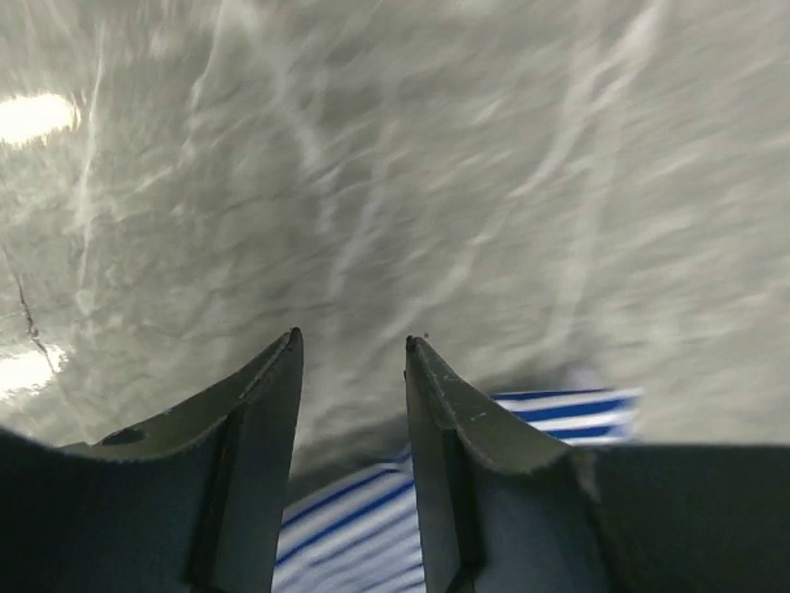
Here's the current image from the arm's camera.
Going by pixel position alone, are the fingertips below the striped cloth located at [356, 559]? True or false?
False

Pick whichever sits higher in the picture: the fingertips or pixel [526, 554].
The fingertips

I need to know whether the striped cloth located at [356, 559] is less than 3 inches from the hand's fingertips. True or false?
False

